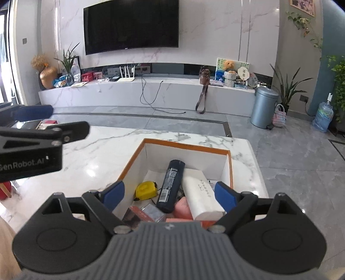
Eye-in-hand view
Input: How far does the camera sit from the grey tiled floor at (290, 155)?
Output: approx. 112.5 cm
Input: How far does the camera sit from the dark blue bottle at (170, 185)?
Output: approx. 34.6 cm
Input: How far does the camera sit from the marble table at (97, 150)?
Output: approx. 53.2 cm
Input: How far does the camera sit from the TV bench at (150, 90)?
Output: approx. 167.7 cm
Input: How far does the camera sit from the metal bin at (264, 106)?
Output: approx. 135.9 cm
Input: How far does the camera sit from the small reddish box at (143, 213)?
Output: approx. 27.9 cm
